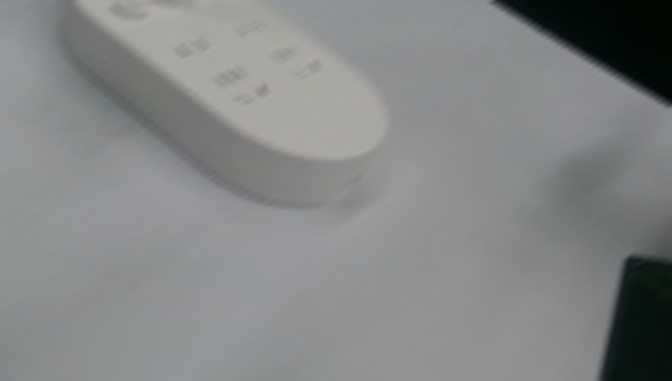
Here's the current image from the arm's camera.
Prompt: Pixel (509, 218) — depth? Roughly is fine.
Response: About 14 inches from the camera.

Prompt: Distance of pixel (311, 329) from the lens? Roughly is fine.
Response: Roughly 10 inches from the viewpoint.

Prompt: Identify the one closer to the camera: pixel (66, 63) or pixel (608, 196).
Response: That's pixel (66, 63).

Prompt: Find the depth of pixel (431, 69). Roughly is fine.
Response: Maybe 18 inches.

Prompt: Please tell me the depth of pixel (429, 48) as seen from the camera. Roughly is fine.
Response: Depth: 19 inches.

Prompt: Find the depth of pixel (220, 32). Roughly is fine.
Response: I'd say 13 inches.

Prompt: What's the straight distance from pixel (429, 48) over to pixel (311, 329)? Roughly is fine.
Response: That's roughly 11 inches.

